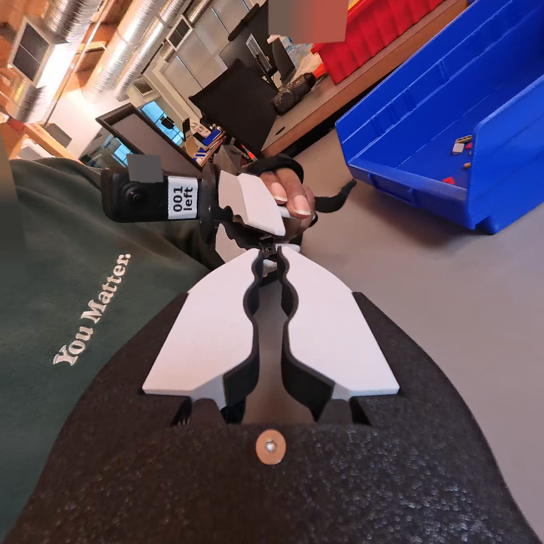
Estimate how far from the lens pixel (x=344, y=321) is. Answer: 0.084 m
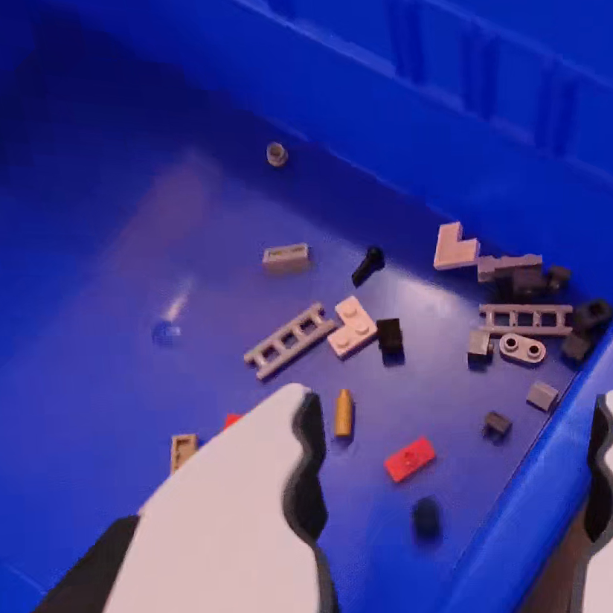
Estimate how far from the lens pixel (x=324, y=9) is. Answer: 0.197 m
